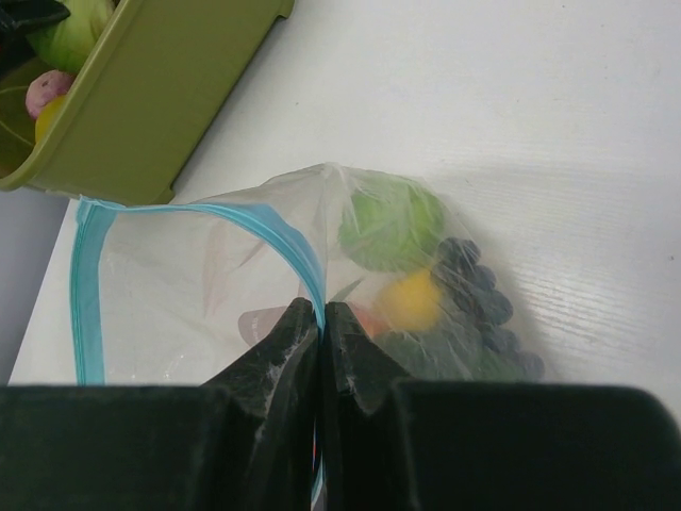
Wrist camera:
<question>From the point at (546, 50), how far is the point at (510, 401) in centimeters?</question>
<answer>40.0</answer>
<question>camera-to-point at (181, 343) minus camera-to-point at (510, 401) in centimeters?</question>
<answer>38.6</answer>
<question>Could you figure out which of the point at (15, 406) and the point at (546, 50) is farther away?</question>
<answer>point at (546, 50)</answer>
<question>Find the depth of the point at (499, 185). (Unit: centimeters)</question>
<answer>35.9</answer>
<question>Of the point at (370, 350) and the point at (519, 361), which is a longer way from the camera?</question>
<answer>point at (519, 361)</answer>
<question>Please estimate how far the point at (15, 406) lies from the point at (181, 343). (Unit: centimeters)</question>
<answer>41.3</answer>
